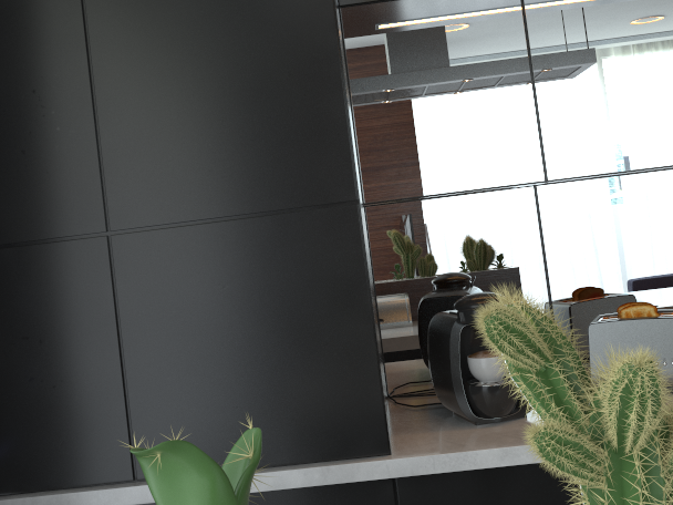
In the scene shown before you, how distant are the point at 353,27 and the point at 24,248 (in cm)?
106

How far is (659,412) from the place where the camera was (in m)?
0.68

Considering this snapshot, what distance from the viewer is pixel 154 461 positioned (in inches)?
27.8

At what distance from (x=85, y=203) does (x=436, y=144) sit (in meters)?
0.97

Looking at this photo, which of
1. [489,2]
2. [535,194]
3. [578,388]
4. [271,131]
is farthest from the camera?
[535,194]

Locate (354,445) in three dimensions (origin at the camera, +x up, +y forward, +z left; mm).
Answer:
(-423, 2203, -39)

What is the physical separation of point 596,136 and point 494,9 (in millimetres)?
439

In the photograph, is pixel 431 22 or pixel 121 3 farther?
pixel 431 22

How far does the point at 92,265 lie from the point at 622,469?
65.9 inches

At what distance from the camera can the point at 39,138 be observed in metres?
2.20

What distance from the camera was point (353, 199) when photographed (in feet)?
7.16

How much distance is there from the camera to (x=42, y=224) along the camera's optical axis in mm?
2212

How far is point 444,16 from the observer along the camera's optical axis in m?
2.63

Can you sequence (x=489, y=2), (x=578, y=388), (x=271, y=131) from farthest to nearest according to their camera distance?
(x=489, y=2)
(x=271, y=131)
(x=578, y=388)

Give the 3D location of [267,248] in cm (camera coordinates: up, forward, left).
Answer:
(1, 219, 16)

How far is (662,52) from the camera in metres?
2.61

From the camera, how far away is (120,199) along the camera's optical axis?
2.20 meters

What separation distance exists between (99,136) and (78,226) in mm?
210

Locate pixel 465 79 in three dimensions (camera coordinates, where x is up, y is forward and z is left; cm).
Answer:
(47, 263, -35)

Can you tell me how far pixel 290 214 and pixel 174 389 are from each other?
0.47m

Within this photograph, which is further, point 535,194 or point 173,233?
point 535,194

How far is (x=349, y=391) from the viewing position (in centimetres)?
220

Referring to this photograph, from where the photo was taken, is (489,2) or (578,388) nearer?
(578,388)
